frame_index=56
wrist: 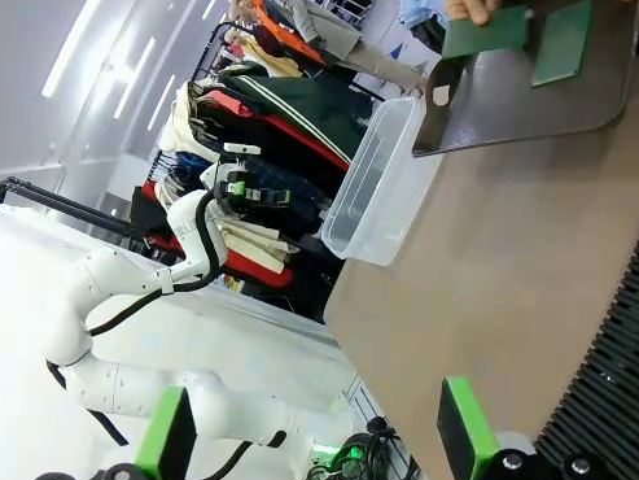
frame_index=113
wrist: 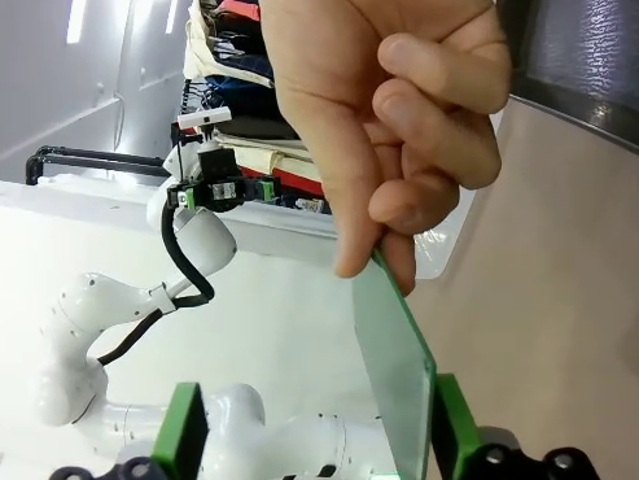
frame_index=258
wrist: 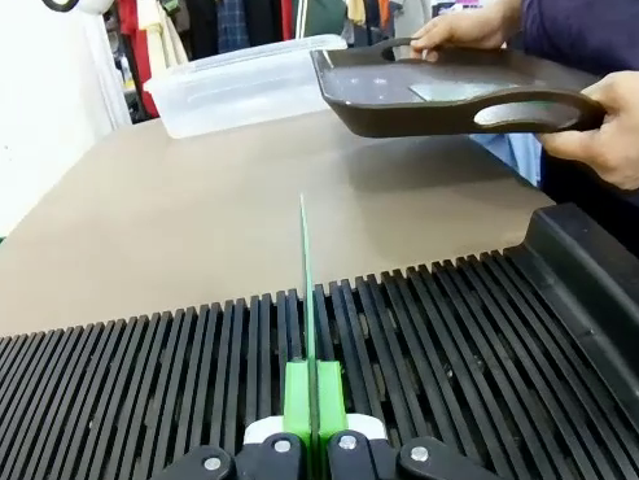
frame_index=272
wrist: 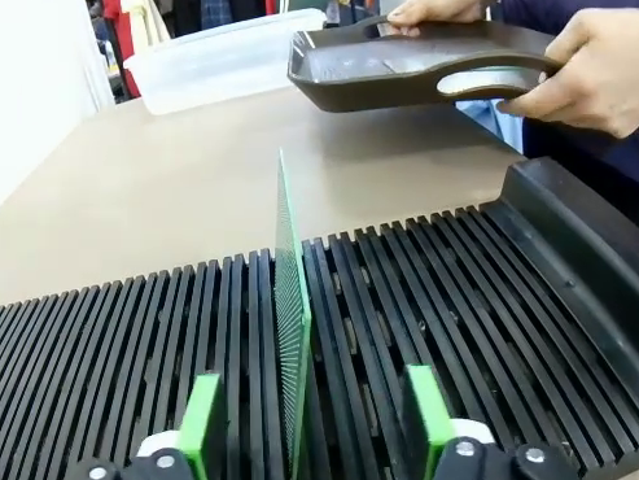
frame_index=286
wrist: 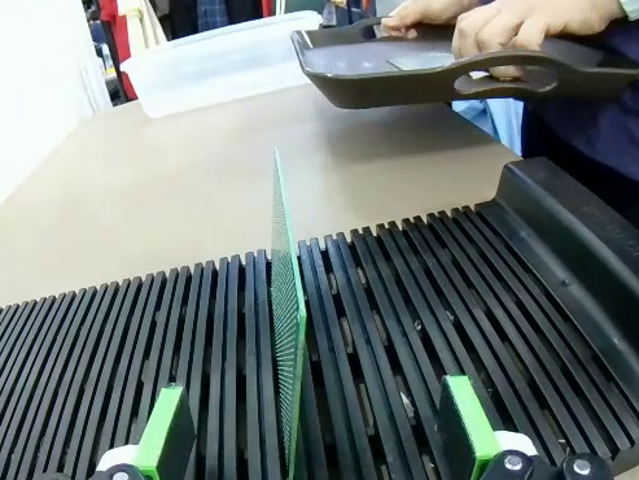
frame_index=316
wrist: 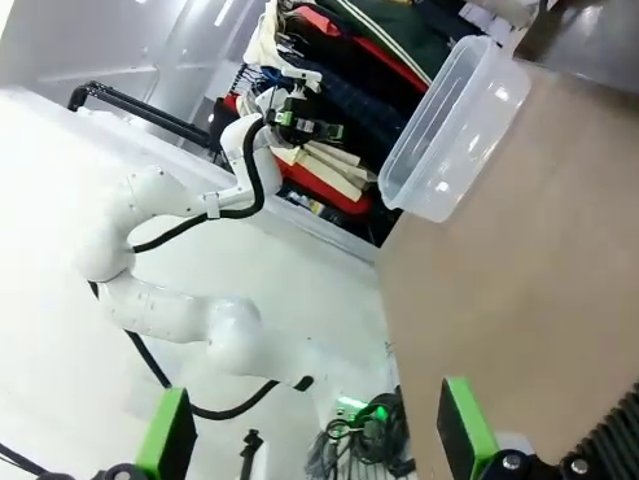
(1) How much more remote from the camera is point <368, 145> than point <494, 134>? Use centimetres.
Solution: 130.9
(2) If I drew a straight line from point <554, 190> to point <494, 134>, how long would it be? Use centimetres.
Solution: 22.0
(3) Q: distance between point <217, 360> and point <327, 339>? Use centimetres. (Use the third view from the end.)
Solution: 5.2
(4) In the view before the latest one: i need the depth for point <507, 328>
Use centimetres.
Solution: 19.8
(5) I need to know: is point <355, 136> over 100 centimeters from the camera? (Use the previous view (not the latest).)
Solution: No.
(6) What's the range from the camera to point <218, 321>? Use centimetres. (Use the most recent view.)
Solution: 92.5
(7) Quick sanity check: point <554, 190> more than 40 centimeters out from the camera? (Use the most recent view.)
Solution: Yes.
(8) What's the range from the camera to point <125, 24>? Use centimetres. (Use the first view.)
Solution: 376.7
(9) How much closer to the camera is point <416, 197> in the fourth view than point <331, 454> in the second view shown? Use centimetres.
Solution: 43.3
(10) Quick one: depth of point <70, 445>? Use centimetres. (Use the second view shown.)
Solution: 227.2
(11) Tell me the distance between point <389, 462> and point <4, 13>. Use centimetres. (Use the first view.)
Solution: 251.7
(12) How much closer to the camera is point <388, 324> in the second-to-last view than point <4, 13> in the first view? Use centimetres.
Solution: 155.8
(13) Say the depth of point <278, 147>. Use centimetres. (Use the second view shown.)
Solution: 175.6
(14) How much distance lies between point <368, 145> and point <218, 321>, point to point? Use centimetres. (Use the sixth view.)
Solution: 129.8
